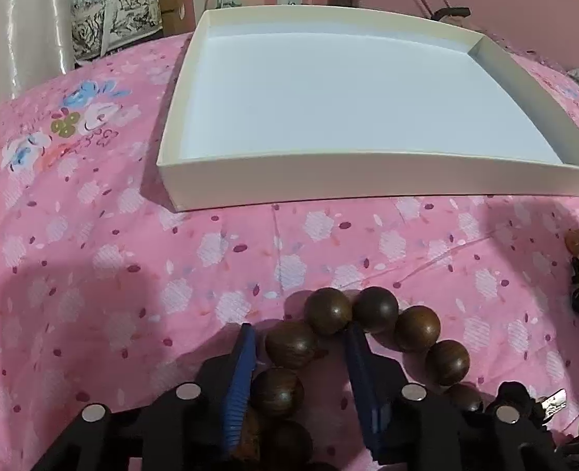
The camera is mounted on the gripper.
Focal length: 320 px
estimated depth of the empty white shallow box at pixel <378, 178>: 154mm.
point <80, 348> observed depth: 112mm.
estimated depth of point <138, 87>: 227mm.
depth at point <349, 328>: 116mm.
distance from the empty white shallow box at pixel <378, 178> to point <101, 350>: 152mm.
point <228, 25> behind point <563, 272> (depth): 129mm.
